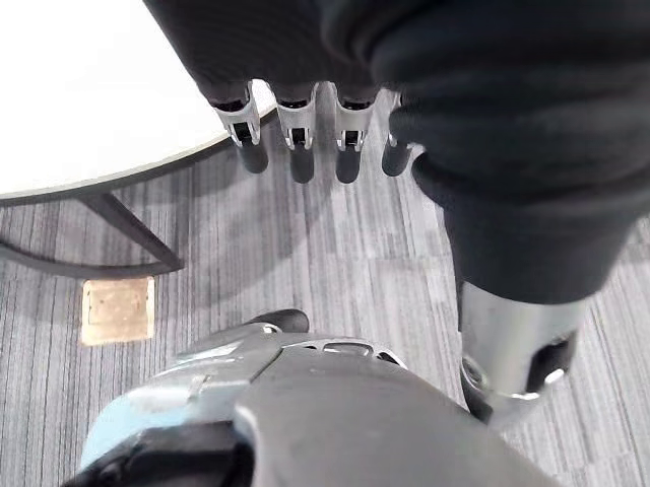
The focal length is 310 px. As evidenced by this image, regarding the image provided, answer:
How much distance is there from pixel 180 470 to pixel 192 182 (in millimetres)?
584

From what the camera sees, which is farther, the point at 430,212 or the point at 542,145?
the point at 430,212

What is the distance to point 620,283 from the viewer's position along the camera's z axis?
74.9cm

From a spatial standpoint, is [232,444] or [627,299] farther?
[627,299]

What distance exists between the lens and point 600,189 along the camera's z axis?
5.3cm

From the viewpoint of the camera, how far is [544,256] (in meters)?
0.060

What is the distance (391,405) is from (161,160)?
0.710 ft

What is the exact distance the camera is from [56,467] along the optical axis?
447 mm

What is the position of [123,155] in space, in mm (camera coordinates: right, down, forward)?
(-145, -67, 209)

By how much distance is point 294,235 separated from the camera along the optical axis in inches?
23.48

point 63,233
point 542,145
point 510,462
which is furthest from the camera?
point 63,233

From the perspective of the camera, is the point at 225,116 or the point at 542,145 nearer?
the point at 542,145

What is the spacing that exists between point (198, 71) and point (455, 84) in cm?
7.6

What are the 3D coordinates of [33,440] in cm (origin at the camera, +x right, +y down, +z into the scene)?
(-45.6, 28.3, 45.0)

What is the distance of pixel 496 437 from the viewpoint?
0.081 m

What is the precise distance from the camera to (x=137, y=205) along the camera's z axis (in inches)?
21.59

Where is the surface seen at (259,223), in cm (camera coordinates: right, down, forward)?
(-14.5, -5.7, 58.7)

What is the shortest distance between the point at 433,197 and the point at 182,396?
0.113 m

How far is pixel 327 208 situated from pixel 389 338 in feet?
0.932

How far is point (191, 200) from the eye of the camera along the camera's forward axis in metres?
0.569

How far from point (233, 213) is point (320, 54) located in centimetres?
53.8

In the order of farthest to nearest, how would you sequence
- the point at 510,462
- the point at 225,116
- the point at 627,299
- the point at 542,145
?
1. the point at 627,299
2. the point at 225,116
3. the point at 510,462
4. the point at 542,145

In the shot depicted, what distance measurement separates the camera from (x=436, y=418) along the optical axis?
3.32 inches
